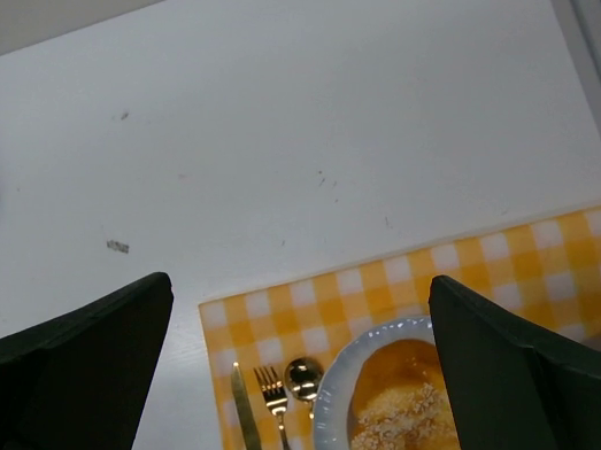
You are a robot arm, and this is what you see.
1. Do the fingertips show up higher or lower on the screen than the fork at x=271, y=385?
Higher.
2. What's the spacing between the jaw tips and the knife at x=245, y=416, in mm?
375 millimeters.
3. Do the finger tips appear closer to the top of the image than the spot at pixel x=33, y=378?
Yes.
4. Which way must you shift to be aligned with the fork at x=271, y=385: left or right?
Left.
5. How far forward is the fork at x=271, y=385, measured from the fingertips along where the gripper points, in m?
0.094 meters.
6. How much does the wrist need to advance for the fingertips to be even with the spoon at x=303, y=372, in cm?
10.0 centimeters.
